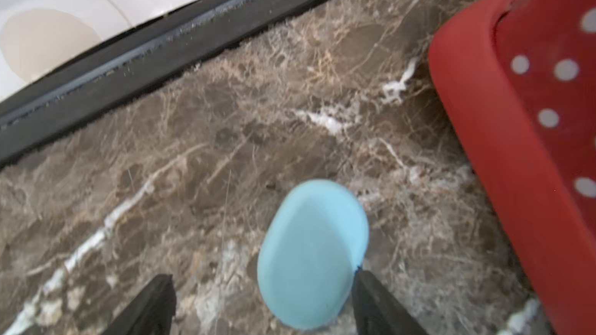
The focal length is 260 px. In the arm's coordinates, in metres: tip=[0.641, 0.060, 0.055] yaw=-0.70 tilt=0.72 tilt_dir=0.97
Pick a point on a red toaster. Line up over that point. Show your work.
Red toaster: at (552, 150)
Spot straight below the gripper: (266, 279)
Offset right in the picture ≈ 0.103 m
Offset up in the picture ≈ 0.046 m
Picture right, in the arm's axes = (cos(yaw), sin(yaw)) = (cos(-0.70), sin(-0.70)) = (0.765, -0.644)
Picture up, in the arm's axes = (-sin(yaw), cos(yaw)) = (0.644, 0.765)
Move = offset right × picture right + offset up × picture up = 0.103 × (0.765, -0.644) + 0.046 × (0.644, 0.765) = (0.108, -0.031) m
Target = tip + move = (0.641, 0.060) + (0.108, -0.031) = (0.749, 0.029) m
Distance to move = √(0.108² + (-0.031)²) = 0.112 m
Already lined up (within 0.02 m)? 0.112 ≥ 0.02, so no
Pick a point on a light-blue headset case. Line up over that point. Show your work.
Light-blue headset case: at (314, 253)
Spot straight below the gripper: (266, 279)
Offset right in the picture ≈ 0.020 m
Offset up in the picture ≈ 0.010 m
Picture right, in the arm's axes = (cos(yaw), sin(yaw)) = (cos(-0.70), sin(-0.70)) = (0.765, -0.644)
Picture up, in the arm's axes = (-sin(yaw), cos(yaw)) = (0.644, 0.765)
Move = offset right × picture right + offset up × picture up = 0.020 × (0.765, -0.644) + 0.010 × (0.644, 0.765) = (0.022, -0.005) m
Target = tip + move = (0.641, 0.060) + (0.022, -0.005) = (0.663, 0.055) m
Distance to move = √(0.022² + (-0.005)²) = 0.023 m
Already lined up (within 0.02 m)? 0.023 ≥ 0.02, so no
